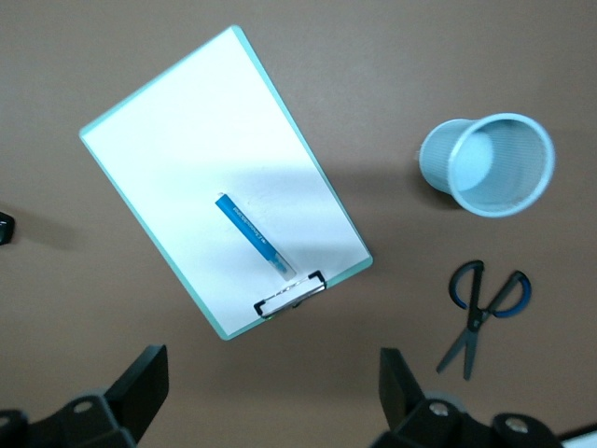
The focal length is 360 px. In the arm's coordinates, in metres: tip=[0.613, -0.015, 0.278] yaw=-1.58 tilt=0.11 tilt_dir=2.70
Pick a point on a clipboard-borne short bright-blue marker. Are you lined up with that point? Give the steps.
Clipboard-borne short bright-blue marker: pixel (254, 235)
Going straight down, the gripper lands at: (299, 227)
Error right in the image ≈ -0.053 m
Error up in the image ≈ -0.008 m
Image right, in the arm's axes = (cos(yaw), sin(yaw)) = (cos(-1.58), sin(-1.58)) = (-0.009, -1.000)
Image up, in the arm's axes = (-sin(yaw), cos(yaw)) = (1.000, -0.009)
Move = error right × image right + error up × image up = -0.053 × (-0.009, -1.000) + (-0.008) × (1.000, -0.009) = (-0.008, 0.053) m
Target = tip + move = (0.613, -0.015) + (-0.008, 0.053) = (0.605, 0.038) m
Distance to move = √((-0.008)² + 0.053²) = 0.054 m
Lined up (within 0.02 m)? 0.054 ≥ 0.02, so no
